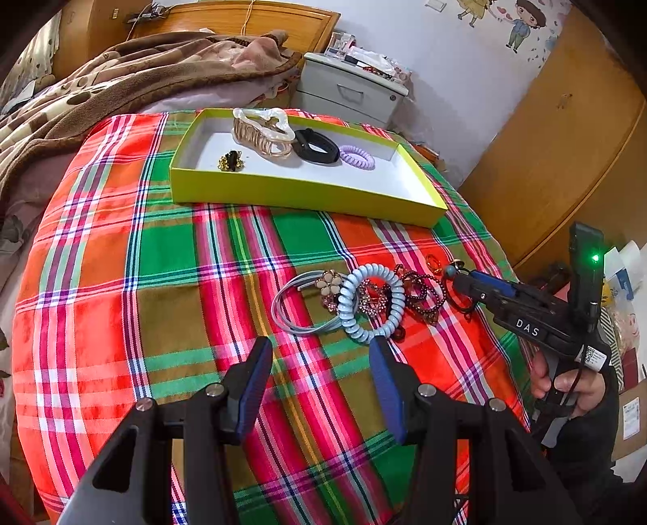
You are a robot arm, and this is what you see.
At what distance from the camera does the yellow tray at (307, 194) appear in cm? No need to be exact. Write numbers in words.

Twenty centimetres

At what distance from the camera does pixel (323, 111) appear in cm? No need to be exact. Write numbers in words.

Eighty centimetres

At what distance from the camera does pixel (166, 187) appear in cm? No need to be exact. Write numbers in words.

Eighteen centimetres

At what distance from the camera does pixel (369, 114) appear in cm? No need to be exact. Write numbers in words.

Seventy-seven centimetres

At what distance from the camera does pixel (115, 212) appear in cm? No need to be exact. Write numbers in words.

Fifteen centimetres

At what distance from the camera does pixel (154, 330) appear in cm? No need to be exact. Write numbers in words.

Twelve centimetres

